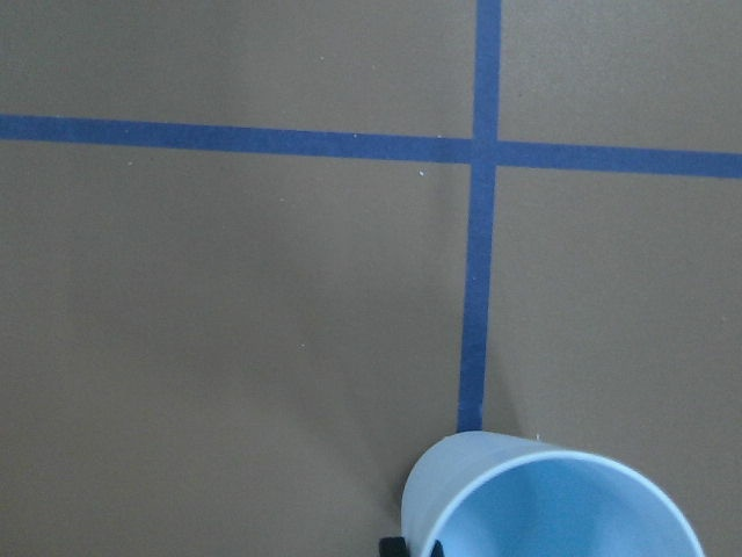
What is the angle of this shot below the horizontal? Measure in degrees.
about 90 deg
